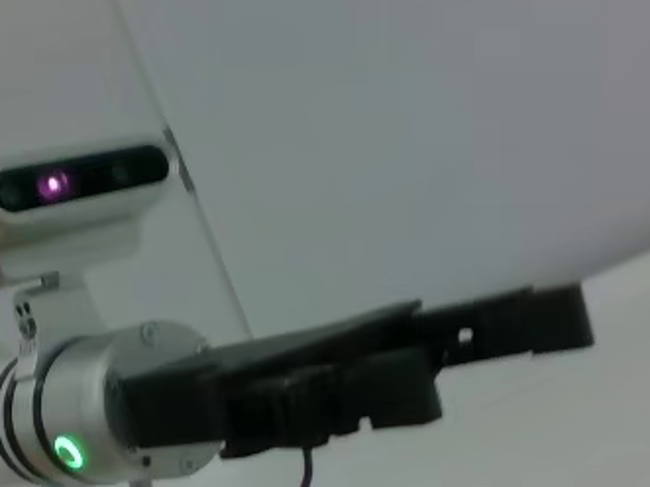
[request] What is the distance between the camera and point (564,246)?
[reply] ~83.1 centimeters
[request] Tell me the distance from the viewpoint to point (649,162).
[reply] ~82.9 centimeters
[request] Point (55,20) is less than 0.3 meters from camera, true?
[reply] Nope
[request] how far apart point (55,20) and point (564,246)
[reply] ~37.0 centimeters
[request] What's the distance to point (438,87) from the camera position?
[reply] ~77.9 centimeters
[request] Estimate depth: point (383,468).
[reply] ~68.4 centimeters
